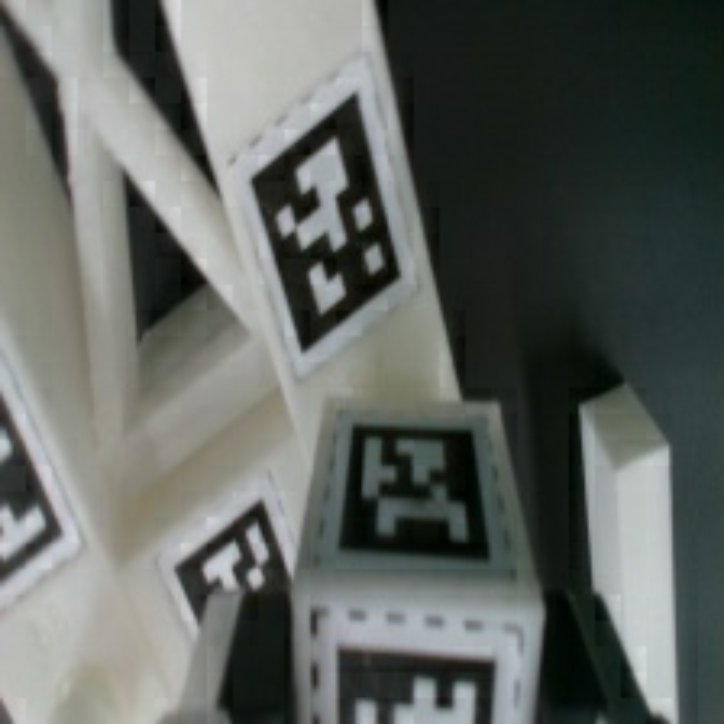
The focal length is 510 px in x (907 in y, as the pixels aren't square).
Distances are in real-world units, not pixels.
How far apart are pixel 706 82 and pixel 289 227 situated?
18.1 cm

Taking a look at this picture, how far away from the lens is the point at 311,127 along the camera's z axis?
89 millimetres

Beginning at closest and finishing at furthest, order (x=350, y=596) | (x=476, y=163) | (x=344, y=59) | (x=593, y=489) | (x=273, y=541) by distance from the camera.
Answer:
(x=350, y=596), (x=344, y=59), (x=273, y=541), (x=476, y=163), (x=593, y=489)

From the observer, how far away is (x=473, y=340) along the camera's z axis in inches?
8.31

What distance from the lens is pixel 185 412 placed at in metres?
0.112

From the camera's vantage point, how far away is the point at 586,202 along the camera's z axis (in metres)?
0.201

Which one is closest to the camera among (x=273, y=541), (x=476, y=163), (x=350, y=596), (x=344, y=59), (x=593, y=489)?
(x=350, y=596)

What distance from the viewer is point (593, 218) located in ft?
0.666

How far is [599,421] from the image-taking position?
213 mm

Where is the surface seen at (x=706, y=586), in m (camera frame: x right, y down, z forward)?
(0.167, 0.064, 0.252)

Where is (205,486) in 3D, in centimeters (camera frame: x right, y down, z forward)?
(-3.4, 1.5, 10.8)

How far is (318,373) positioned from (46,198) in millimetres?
62

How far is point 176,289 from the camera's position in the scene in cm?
19.5

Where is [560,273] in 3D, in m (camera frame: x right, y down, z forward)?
(0.078, -0.019, 0.207)

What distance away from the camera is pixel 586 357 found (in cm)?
21.7

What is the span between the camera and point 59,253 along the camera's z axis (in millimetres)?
108

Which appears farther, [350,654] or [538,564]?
[538,564]

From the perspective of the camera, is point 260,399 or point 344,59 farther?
point 260,399

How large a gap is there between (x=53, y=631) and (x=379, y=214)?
85 mm

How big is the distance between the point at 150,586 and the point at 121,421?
0.021m

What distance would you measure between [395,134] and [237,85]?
0.027m

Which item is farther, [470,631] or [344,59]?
[344,59]
